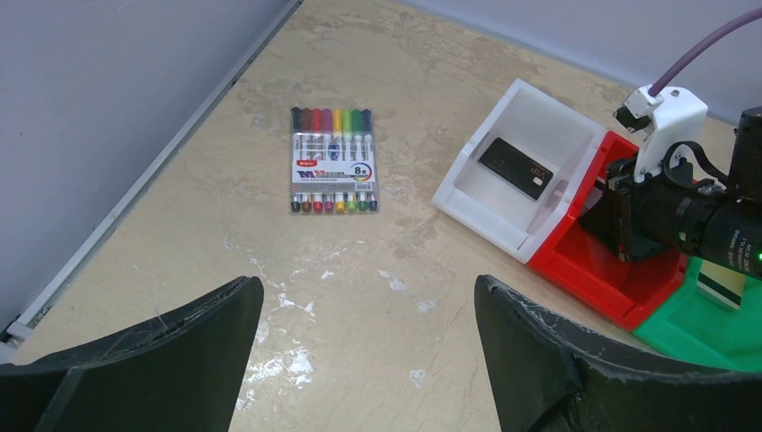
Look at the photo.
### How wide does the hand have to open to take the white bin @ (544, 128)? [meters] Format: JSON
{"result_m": 0.118}

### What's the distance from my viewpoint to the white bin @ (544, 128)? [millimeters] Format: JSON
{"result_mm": 467}

